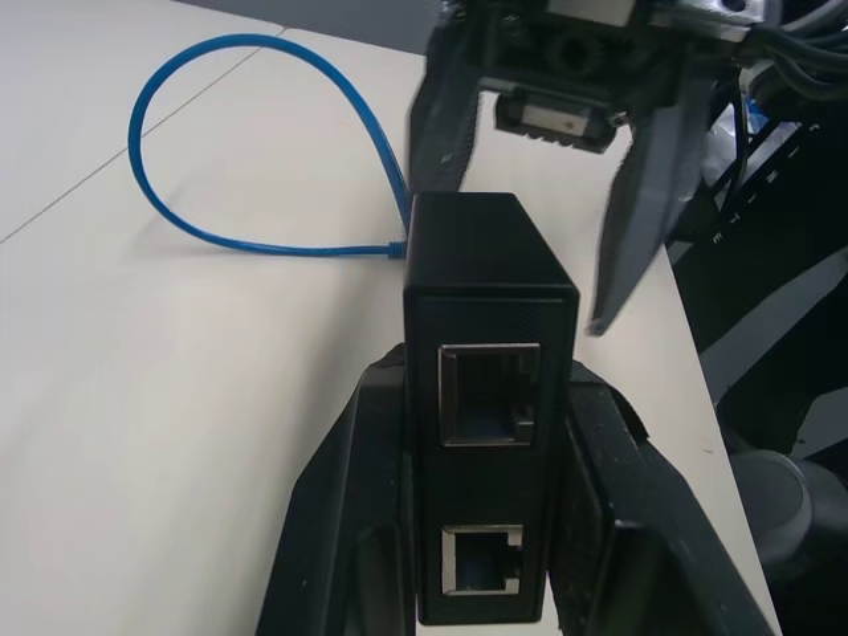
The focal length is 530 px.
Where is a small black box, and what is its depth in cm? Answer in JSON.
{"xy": [490, 297], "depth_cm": 6.3}
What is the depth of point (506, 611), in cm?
7.7
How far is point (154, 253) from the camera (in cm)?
27.1
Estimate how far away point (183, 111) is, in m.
0.380
